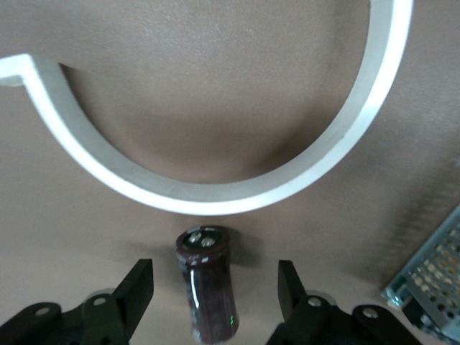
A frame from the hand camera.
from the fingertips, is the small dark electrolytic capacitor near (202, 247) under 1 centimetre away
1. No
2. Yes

1. No

